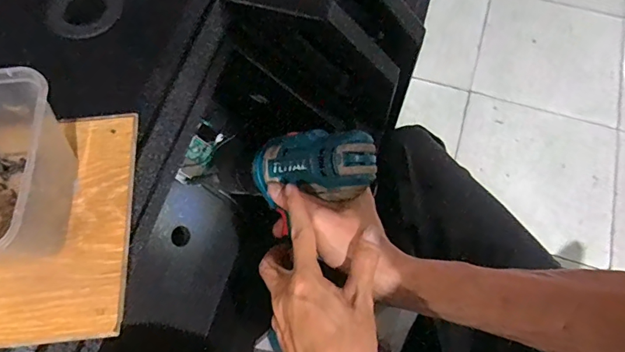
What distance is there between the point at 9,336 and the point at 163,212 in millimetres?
239

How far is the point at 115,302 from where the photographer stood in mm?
299

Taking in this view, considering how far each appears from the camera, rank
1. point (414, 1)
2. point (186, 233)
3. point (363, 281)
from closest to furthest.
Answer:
point (363, 281) → point (186, 233) → point (414, 1)

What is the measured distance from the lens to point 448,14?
132.6 cm

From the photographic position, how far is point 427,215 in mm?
602

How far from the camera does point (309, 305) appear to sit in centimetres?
30.5

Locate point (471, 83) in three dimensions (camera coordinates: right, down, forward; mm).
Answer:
(442, -256, 1227)

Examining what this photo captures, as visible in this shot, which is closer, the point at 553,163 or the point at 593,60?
the point at 553,163

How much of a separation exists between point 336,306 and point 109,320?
151 mm

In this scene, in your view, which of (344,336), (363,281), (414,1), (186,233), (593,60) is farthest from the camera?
(593,60)

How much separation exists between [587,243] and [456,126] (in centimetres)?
41.8

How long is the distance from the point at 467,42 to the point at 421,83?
20.3 cm

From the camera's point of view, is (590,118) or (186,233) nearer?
(186,233)

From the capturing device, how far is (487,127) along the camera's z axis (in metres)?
1.19

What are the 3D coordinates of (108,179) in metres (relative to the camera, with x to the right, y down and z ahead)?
(-0.153, 0.002, 0.331)

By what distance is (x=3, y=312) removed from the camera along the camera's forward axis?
0.29 metres

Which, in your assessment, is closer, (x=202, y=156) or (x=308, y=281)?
(x=308, y=281)

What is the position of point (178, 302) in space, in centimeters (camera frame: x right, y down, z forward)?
(-15.7, 14.7, 51.7)

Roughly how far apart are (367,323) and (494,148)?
976 millimetres

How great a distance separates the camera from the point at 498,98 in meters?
1.22

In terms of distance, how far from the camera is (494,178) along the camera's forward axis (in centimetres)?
113.5

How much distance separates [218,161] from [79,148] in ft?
0.77

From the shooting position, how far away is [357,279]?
0.32 m
